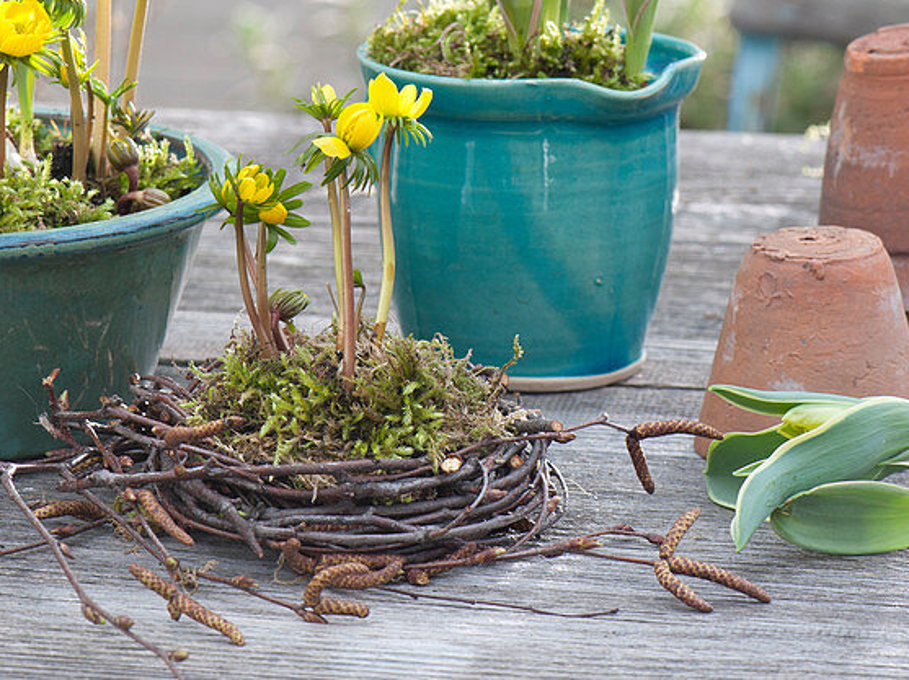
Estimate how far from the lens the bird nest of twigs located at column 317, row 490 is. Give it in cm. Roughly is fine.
approximately 86 centimeters

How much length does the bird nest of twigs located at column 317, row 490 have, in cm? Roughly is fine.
approximately 17 centimeters

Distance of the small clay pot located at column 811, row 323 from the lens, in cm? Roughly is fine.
approximately 94 centimeters

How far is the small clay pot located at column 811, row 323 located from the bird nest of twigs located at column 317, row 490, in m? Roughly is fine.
approximately 0.19 meters

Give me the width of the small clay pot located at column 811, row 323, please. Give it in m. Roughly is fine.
approximately 0.08 meters

